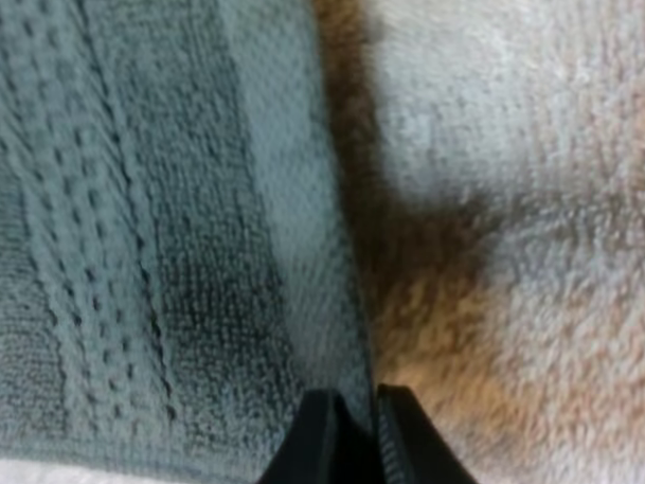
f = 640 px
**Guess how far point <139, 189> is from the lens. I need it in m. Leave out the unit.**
0.134

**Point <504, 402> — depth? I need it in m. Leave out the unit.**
0.132

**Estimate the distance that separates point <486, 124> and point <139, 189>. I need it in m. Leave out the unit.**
0.070

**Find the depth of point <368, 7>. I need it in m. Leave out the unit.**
0.113

